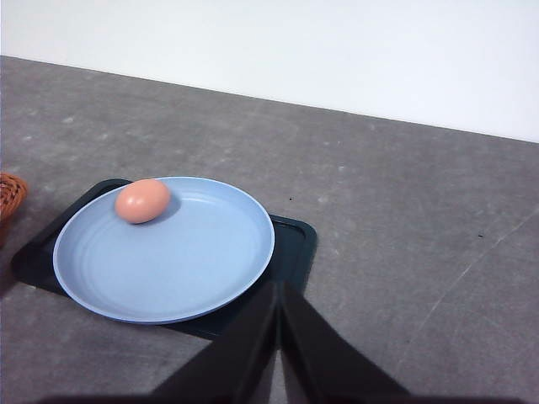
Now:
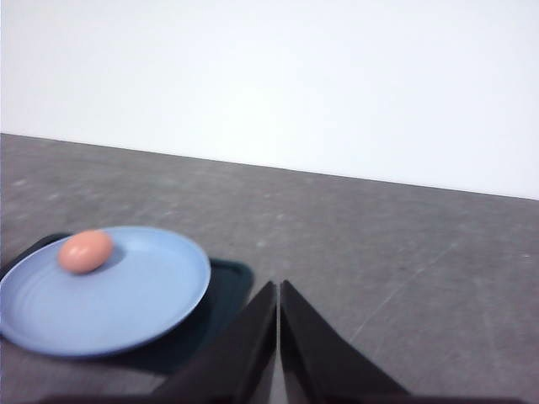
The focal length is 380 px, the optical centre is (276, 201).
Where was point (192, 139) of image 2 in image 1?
[243, 75]
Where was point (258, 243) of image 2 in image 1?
[319, 199]
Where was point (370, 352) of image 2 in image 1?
[448, 332]
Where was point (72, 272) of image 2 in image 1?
[131, 224]
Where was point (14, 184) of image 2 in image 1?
[63, 121]
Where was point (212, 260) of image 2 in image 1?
[272, 217]
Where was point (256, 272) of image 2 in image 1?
[319, 232]
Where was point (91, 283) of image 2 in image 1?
[150, 237]
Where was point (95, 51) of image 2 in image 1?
out of view
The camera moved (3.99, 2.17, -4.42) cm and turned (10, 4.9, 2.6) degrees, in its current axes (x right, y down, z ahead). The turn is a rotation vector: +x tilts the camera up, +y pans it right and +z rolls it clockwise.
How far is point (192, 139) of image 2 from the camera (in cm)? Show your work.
In image 1: (243, 75)
Lens distortion: small
Corrected for the turn = (243, 75) rotated by (-10, -4.9, -2.6) degrees = (208, 147)
Parallax in x = 208 - 192 = 16 px
Pixels from centre = 208 - 276 = -68 px
Depth = (focal length × move right - pixels from centre × move ahead) / parallax = (380 × 3.99 - (-68) × (-4.42)) / 16 = (1516.2 - 300.56) / 16 = 1215.64 / 16 = 76.0 cm
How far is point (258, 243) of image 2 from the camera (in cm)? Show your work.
In image 1: (319, 199)
Lens distortion: small
Corrected for the turn = (319, 199) rotated by (-10, -4.9, -2.6) degrees = (288, 265)
Parallax in x = 288 - 258 = 30 px
Pixels from centre = 288 - 276 = 12 px
Depth = (focal length × move right - pixels from centre × move ahead) / parallax = (380 × 3.99 - 12 × (-4.42)) / 30 = (1516.2 - (-53.04)) / 30 = 1569.24 / 30 = 52.3 cm
